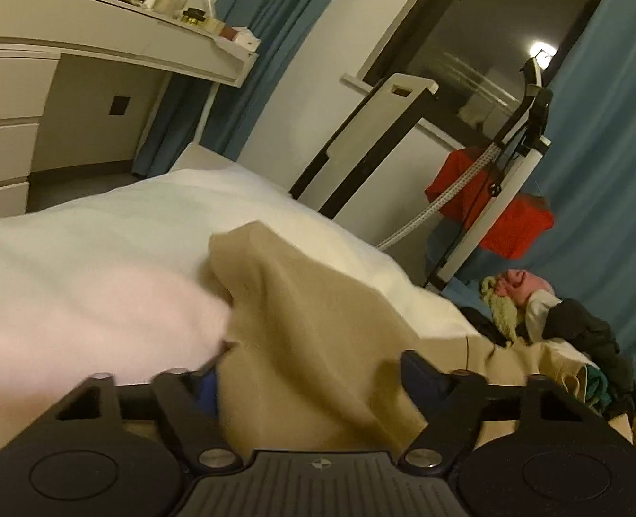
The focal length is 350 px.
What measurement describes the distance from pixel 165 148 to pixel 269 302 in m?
1.580

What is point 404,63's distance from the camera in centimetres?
133.8

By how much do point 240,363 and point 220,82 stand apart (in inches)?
50.41

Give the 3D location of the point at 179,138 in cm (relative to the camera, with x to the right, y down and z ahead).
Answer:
(-61.8, -54.0, 143.6)

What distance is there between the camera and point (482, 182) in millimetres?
790

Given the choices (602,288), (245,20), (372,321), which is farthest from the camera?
(245,20)

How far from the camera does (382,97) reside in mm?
934

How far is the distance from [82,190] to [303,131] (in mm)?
970

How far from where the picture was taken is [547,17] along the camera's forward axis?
104.6cm

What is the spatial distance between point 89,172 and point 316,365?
159.7cm

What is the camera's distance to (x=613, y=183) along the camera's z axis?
98.8 cm

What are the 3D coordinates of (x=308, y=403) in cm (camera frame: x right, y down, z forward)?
(-0.4, 5.5, 12.6)

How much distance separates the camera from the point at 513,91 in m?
1.211

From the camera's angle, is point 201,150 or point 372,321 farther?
point 201,150

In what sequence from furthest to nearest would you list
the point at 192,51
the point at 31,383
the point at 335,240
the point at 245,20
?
the point at 245,20
the point at 192,51
the point at 335,240
the point at 31,383

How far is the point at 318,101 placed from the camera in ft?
4.543

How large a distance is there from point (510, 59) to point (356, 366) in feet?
5.253

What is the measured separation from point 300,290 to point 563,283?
4.585 feet

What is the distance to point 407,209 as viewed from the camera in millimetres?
1342

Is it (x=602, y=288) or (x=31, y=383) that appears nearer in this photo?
(x=31, y=383)

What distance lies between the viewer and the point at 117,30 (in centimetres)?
64.0

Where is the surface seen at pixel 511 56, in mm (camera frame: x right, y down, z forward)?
(829, -885, 1172)

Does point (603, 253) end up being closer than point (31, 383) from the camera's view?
No
